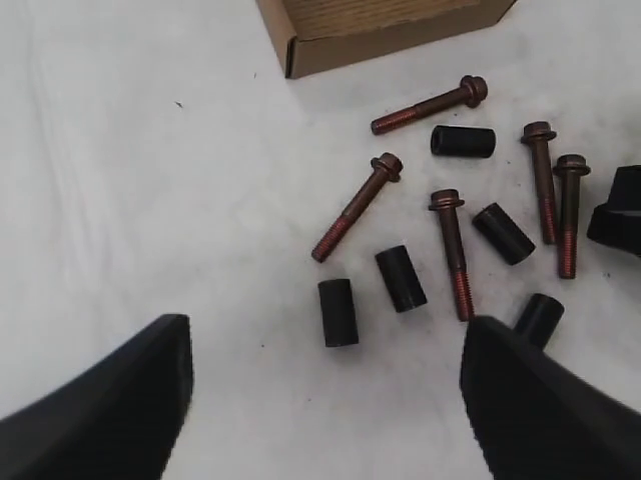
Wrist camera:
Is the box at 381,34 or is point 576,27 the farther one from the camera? Point 576,27
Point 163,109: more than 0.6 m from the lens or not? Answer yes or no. No
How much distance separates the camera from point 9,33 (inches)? About 11.0 in
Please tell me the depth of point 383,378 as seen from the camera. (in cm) About 26.3 cm
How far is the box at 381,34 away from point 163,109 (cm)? About 13.0 cm
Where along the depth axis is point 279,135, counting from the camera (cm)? About 28.8 cm
